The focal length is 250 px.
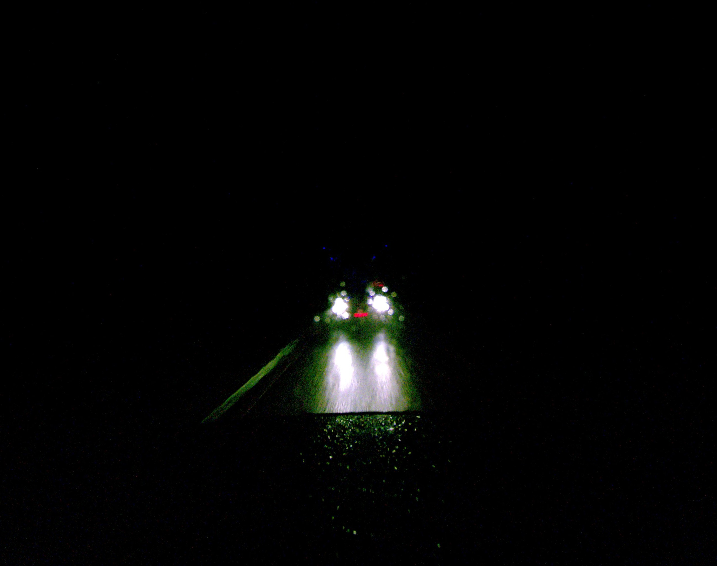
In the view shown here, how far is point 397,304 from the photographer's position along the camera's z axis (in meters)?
19.4

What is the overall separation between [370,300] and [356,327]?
4.46ft

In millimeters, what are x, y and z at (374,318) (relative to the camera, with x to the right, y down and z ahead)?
(596, 1281, 9914)

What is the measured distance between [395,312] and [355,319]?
17.7 feet

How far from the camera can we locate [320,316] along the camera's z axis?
13076 mm

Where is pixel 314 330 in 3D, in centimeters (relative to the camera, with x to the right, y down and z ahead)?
(-168, 167, 933)

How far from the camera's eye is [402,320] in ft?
36.9

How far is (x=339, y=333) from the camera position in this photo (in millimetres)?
8932

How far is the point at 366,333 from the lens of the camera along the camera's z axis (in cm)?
872

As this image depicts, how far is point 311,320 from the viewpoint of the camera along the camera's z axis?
1184cm

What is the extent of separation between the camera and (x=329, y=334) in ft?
28.4

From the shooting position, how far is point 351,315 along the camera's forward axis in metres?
9.30

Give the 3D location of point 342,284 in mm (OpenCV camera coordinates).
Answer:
(-5479, -304, 78979)

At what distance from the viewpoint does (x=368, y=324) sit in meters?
9.48
